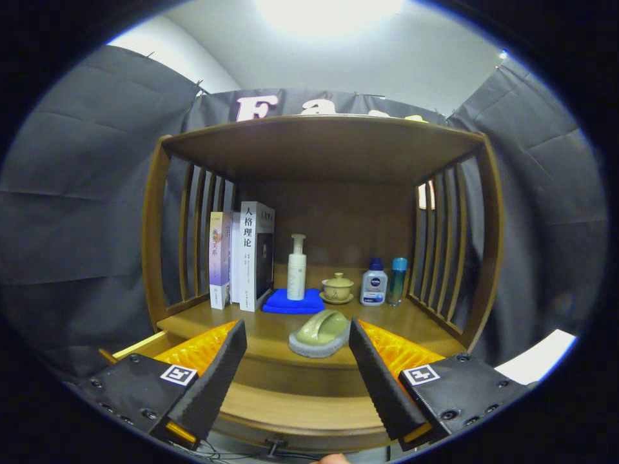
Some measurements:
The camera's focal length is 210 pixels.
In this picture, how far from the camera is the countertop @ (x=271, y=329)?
Maybe 34.0 cm.

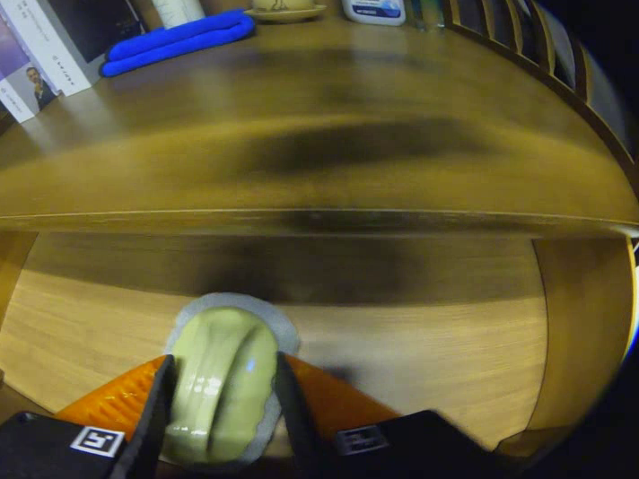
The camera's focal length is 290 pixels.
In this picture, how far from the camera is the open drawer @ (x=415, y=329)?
Maybe 16.8 cm.

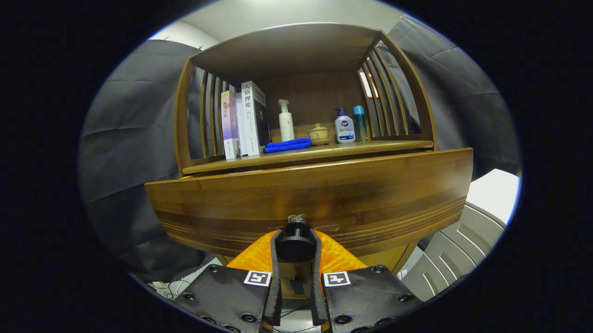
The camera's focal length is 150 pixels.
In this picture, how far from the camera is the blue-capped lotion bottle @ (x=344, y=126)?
Maybe 46.4 cm.

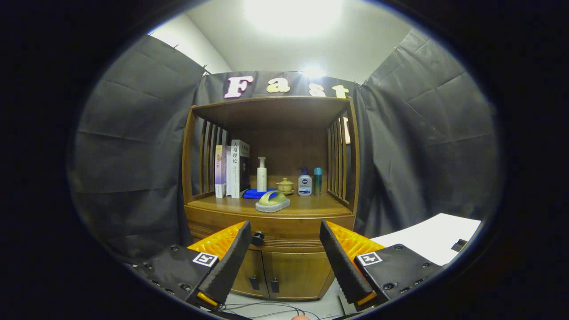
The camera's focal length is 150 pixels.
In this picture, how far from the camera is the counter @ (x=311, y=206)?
Maybe 45.8 cm.

